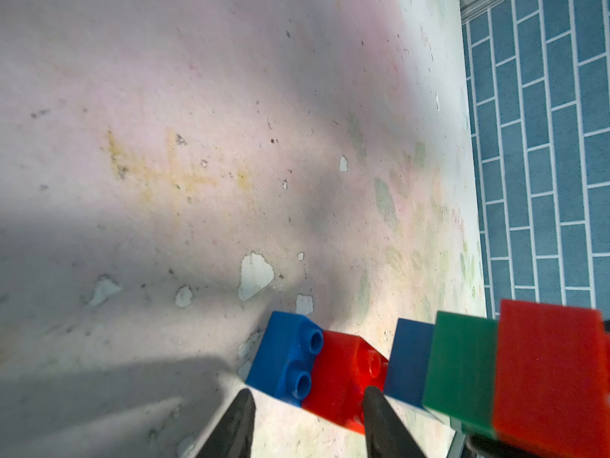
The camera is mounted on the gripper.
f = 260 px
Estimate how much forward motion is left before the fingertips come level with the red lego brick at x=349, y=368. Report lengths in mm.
~6 mm.
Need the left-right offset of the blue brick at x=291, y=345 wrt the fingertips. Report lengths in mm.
Left 6 mm.
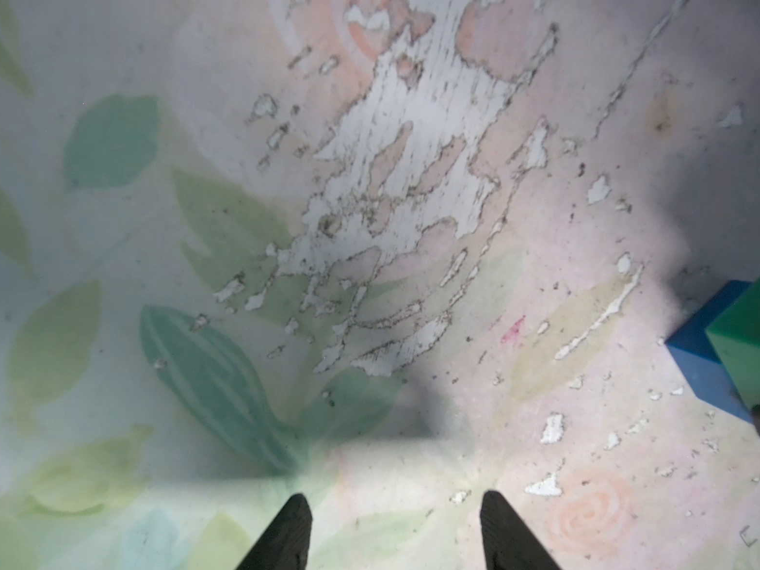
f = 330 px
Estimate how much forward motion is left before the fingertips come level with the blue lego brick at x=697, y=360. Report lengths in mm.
~29 mm.
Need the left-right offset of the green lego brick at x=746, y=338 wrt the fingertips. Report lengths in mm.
Right 96 mm.
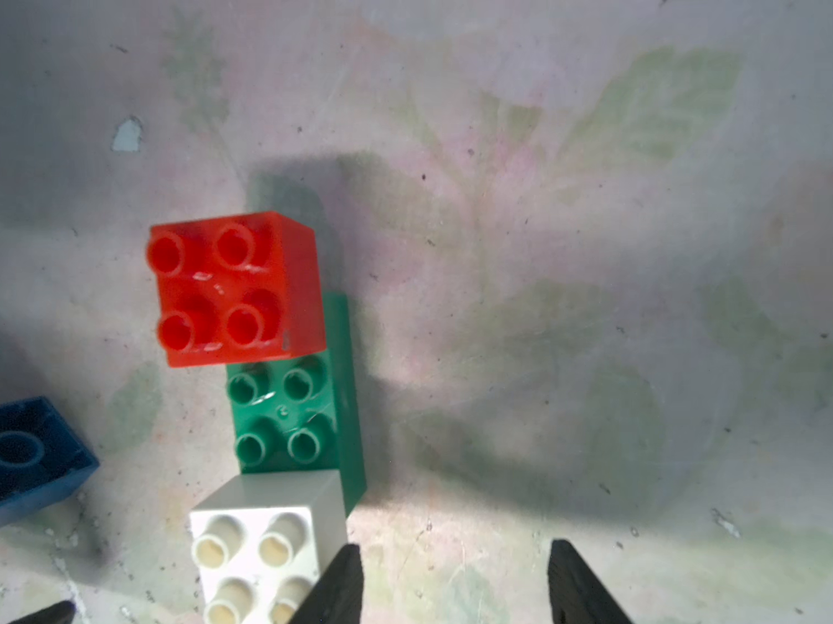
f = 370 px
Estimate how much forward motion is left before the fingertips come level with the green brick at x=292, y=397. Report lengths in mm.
~20 mm.
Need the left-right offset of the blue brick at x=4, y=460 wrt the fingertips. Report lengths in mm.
Left 140 mm.
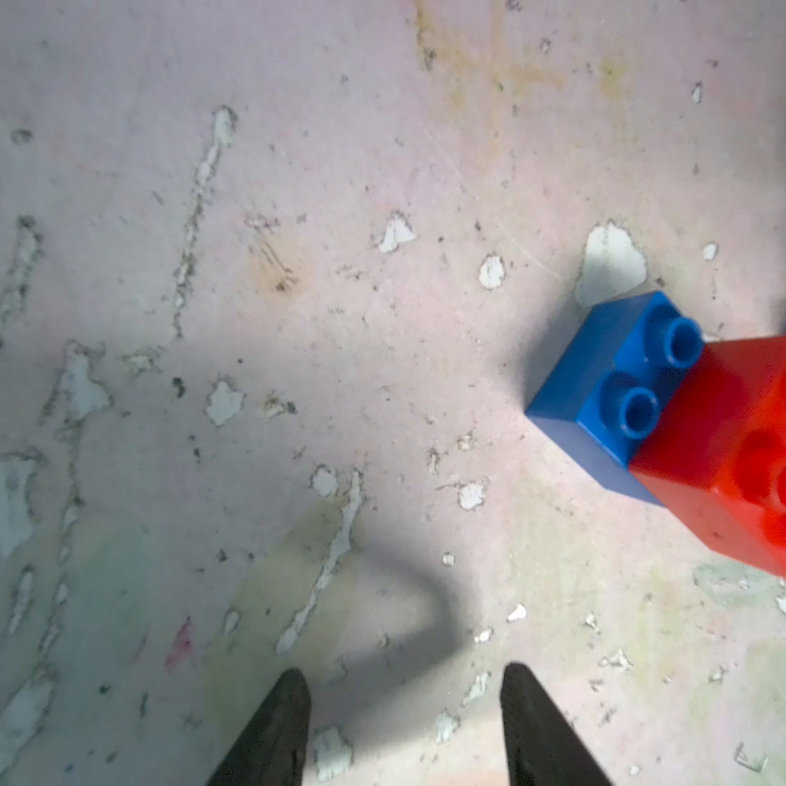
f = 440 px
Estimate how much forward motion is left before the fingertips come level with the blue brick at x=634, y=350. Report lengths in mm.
~22 mm.
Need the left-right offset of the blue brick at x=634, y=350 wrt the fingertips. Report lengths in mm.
Right 46 mm.
